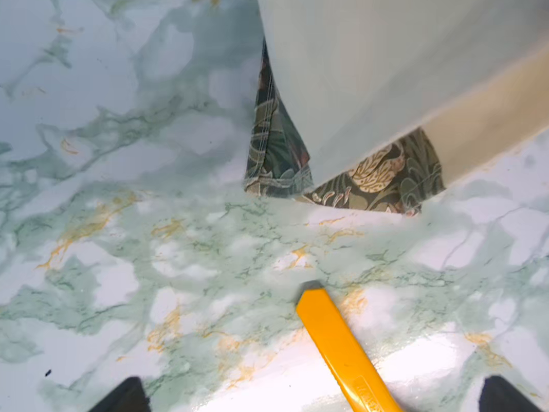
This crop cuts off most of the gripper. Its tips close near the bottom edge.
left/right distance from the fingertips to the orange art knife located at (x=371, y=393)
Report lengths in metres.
Right 0.043 m
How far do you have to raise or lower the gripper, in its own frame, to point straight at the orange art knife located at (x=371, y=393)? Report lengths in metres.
Down 0.122 m
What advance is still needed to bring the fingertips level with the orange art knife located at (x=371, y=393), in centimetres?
8.7 cm
